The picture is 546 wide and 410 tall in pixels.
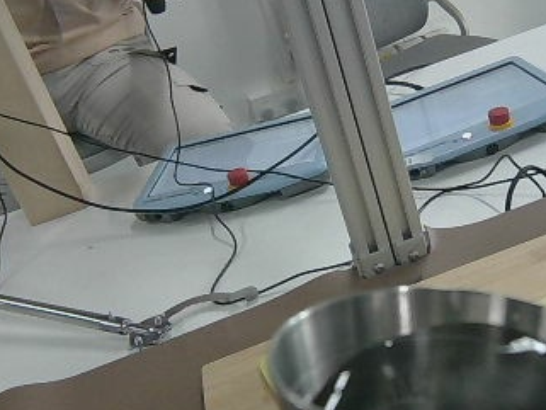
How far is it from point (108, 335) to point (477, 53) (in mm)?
784

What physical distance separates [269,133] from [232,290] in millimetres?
356

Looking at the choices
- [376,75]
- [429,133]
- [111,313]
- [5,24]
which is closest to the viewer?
[376,75]

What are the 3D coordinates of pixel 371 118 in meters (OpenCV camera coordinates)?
(0.079, -0.070, 0.629)

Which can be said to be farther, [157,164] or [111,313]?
[157,164]

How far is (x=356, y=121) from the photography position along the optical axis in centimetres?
62.7

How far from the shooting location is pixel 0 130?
4.024 feet

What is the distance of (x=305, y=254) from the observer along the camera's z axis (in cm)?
97.0

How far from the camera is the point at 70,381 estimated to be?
71.0 centimetres

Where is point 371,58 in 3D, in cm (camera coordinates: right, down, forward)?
(7.6, -11.4, 60.8)

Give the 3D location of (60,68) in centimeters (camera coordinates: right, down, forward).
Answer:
(-42.4, -27.5, 164.8)

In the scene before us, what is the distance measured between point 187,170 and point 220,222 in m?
0.134

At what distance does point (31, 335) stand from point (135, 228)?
9.18 inches

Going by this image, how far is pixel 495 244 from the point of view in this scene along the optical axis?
671 mm

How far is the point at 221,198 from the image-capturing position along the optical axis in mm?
1111

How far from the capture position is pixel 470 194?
0.959 m

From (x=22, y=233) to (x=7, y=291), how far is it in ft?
0.565

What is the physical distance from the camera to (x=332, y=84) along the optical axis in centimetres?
61.1

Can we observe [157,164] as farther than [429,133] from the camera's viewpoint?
Yes

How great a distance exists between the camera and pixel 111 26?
1.667 metres

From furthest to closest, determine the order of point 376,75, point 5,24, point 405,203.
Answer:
point 5,24 → point 405,203 → point 376,75

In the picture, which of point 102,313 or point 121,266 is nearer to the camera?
point 102,313

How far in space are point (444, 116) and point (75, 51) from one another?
85.4cm
